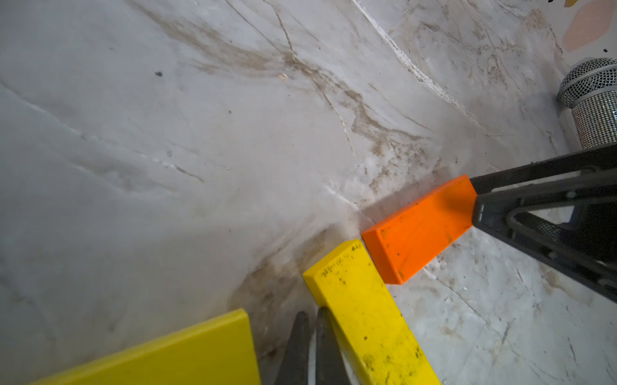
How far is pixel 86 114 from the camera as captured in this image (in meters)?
0.088

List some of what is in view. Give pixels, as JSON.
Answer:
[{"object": "silver glitter microphone", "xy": [590, 103]}]

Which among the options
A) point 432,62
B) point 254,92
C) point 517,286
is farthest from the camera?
point 432,62

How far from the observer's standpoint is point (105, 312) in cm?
7.5

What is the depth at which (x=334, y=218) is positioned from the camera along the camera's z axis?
11.7 cm

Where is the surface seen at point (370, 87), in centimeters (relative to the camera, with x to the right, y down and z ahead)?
(4.7, -7.5, 15.4)

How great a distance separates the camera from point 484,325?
137 mm

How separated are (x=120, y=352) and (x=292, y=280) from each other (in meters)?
0.065

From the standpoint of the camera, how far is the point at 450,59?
8.00 inches

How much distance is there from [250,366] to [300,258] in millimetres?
44

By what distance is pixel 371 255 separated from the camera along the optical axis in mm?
116

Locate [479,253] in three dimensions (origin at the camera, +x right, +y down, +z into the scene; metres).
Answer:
(0.123, 0.035, 0.152)

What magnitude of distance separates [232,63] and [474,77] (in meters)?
0.230

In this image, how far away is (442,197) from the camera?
5.15 inches

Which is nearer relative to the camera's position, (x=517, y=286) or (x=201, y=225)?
(x=201, y=225)

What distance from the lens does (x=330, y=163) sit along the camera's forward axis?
12.5 centimetres

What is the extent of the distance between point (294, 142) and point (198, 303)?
0.084 m

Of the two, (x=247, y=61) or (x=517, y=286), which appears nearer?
(x=247, y=61)
